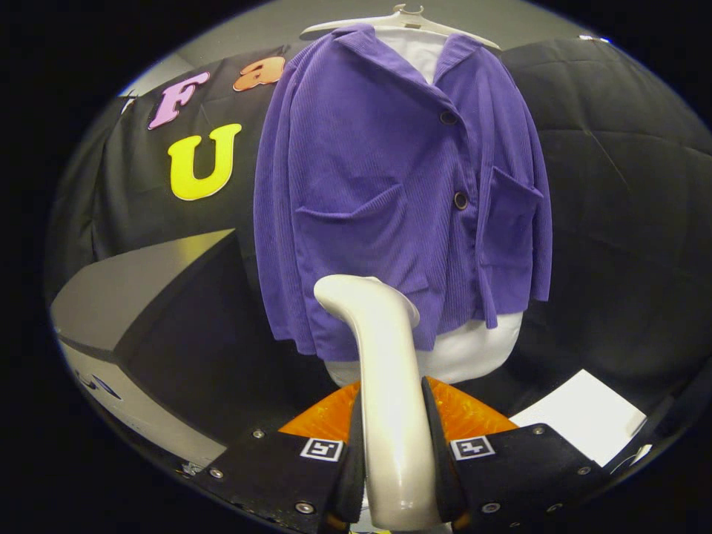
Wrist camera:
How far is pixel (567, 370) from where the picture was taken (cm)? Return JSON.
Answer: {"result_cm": 47.9}
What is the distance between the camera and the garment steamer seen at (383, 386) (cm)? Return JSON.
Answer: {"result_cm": 10.5}
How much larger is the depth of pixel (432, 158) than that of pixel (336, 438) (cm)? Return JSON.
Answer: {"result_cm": 16.7}
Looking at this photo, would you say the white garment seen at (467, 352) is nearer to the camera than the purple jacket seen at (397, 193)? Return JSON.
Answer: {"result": false}
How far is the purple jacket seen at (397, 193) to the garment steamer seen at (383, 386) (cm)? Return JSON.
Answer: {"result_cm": 22.3}
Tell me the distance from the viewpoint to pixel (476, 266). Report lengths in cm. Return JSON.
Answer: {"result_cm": 25.9}
